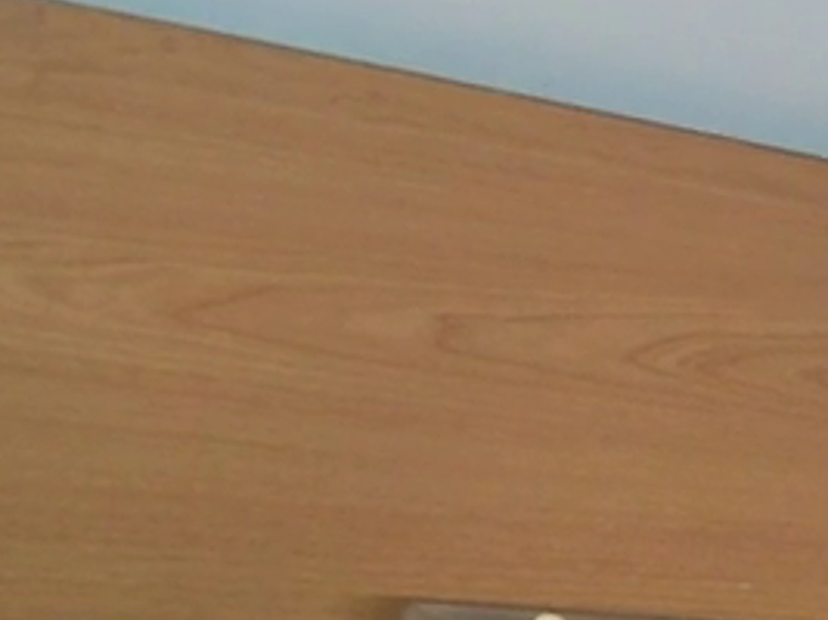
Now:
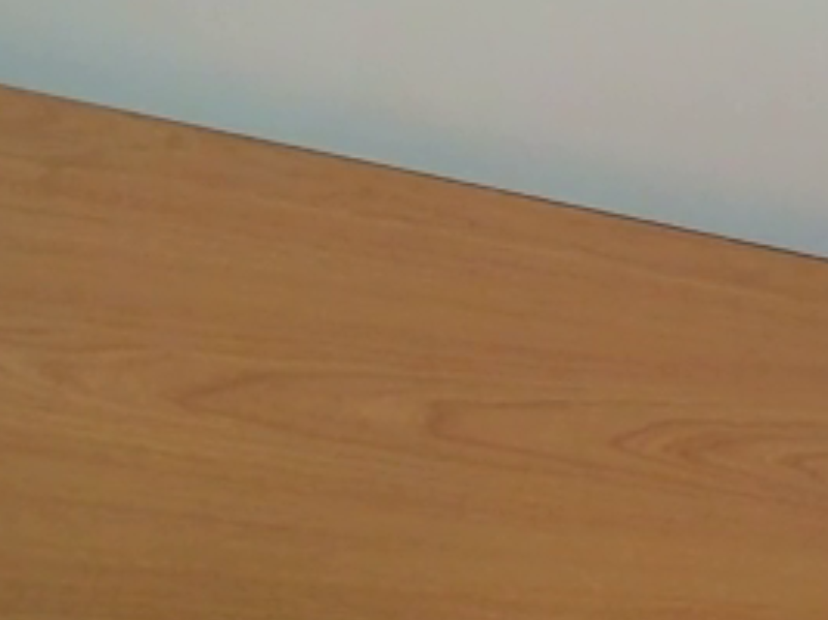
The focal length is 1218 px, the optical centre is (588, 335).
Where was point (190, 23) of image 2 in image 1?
out of view
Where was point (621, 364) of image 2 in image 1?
[636, 275]
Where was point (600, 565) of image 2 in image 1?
[613, 485]
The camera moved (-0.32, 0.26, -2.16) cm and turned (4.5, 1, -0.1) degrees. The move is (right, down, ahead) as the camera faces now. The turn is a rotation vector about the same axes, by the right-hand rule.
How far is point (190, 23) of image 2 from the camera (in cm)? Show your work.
Same point in image 1: out of view, so can't triangulate
Estimated depth ≈ 64.5 cm
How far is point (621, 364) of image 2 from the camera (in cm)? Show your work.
Same point in image 1: (636, 275)
Lens distortion: small
With the camera's turn undone = (636, 275) rotated by (-4.5, -1, 0.1) degrees = (615, 371)
Disparity in y = 371 - 364 = 7 px, too small to triangulate
Estimated depth ≈ 62.4 cm
